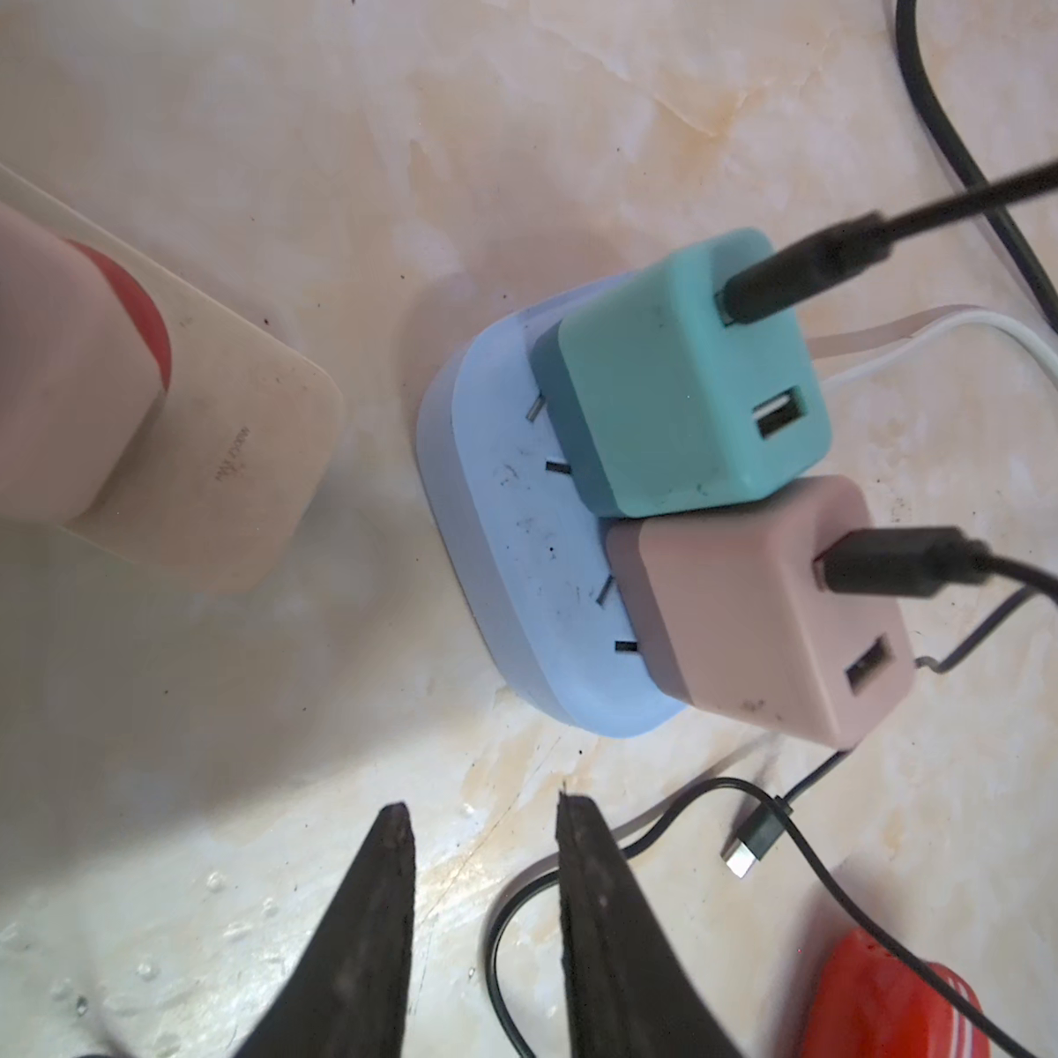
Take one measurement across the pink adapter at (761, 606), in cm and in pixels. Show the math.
Real span ≈ 3.9 cm
Edge pixels: (732, 508), (800, 737)
Apparent span = sqrt((800 - 732)^2 + (737 - 508)^2) = 239 px
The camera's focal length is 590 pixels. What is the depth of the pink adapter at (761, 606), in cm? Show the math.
Distance from the camera = focal length * real span / apparent span = 590 * 3.9 / 239 = 9.6 cm
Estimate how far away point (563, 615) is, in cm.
13.1
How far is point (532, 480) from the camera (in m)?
0.131
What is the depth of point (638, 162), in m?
0.192
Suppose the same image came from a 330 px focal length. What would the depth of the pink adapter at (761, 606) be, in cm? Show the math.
Distance from the camera = focal length * real span / apparent span = 330 * 3.9 / 239 = 5.4 cm
